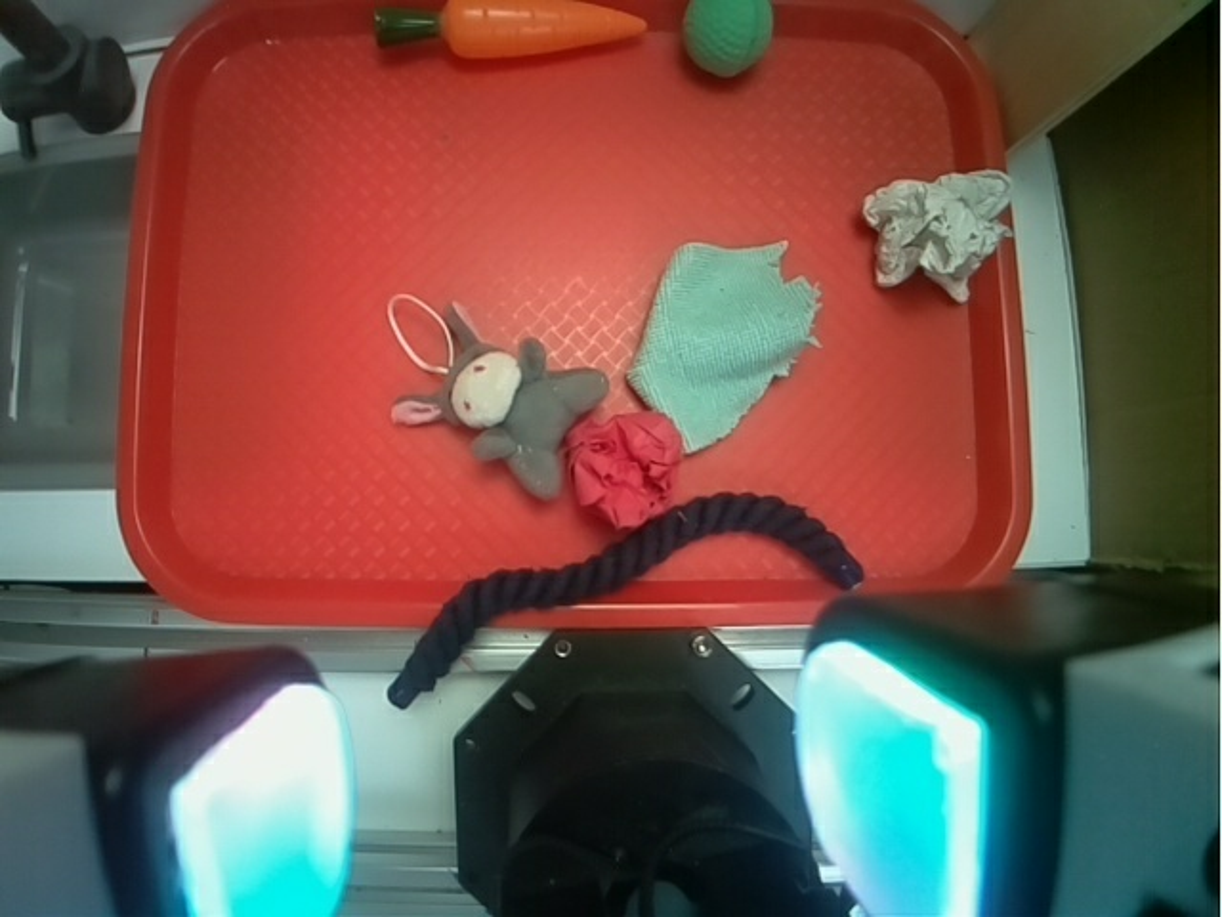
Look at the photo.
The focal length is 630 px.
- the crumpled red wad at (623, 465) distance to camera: 253 mm
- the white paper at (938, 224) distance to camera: 259 mm
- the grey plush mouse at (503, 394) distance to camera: 254 mm
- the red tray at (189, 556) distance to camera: 281 mm
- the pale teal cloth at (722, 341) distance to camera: 271 mm
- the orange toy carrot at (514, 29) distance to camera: 289 mm
